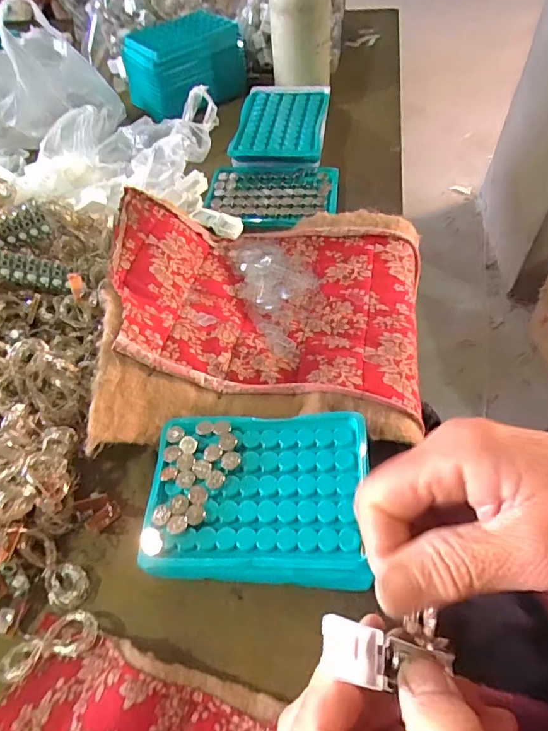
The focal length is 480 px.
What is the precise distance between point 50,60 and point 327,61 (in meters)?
0.33

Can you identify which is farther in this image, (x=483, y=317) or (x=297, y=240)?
(x=483, y=317)

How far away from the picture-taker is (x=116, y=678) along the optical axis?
0.24 meters

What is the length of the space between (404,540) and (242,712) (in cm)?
13.1

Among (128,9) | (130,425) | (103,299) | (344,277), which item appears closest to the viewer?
(130,425)

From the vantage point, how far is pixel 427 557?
18.6 centimetres

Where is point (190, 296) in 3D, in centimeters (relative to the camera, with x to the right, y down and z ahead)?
(-6.9, -5.8, 40.1)

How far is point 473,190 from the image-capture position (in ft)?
5.13

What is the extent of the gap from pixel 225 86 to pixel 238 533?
1.854 ft

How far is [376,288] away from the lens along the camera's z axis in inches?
15.89

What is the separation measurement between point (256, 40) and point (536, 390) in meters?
0.92

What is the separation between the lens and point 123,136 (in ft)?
1.66

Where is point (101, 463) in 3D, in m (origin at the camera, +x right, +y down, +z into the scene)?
(-0.121, 0.068, 0.338)

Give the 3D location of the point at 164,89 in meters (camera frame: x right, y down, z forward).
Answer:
(-0.135, -0.341, 0.596)

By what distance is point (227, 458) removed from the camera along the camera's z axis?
0.30 metres

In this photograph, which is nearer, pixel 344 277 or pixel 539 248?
pixel 344 277

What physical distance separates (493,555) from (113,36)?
81.9 cm

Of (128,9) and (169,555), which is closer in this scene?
(169,555)

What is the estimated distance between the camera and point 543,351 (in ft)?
3.60

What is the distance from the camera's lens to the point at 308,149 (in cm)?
49.3

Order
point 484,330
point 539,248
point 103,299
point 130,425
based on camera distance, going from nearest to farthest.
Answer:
1. point 130,425
2. point 103,299
3. point 539,248
4. point 484,330

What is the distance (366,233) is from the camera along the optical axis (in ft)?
1.43

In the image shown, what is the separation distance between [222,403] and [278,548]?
4.38 inches
